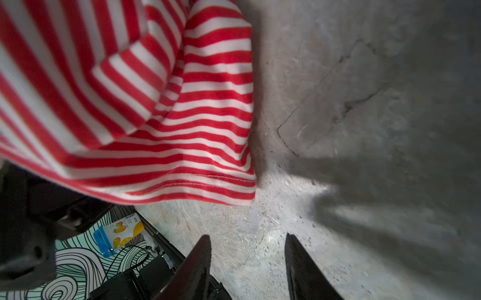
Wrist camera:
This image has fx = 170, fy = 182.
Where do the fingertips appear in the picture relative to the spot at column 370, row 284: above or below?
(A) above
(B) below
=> (A) above
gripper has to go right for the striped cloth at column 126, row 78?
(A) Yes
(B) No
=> (B) No
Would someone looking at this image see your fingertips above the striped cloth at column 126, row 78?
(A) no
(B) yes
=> (A) no
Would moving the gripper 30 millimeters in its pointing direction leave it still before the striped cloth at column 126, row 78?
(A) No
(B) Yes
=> (A) No
